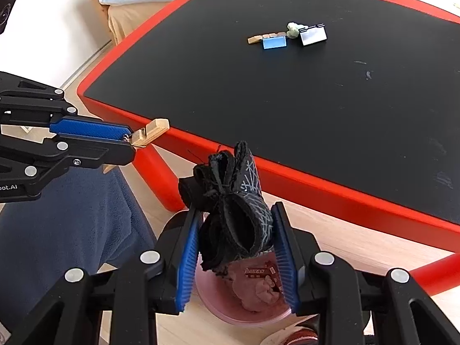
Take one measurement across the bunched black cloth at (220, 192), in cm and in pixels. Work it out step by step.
Actual size ≈ 4.6 cm
Endpoints: (209, 156), (242, 259)
Size in pixels = √((242 - 209)² + (259 - 156)²) = 108 px
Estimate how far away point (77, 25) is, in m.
1.195
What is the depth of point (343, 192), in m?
0.197
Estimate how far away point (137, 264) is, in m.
0.073
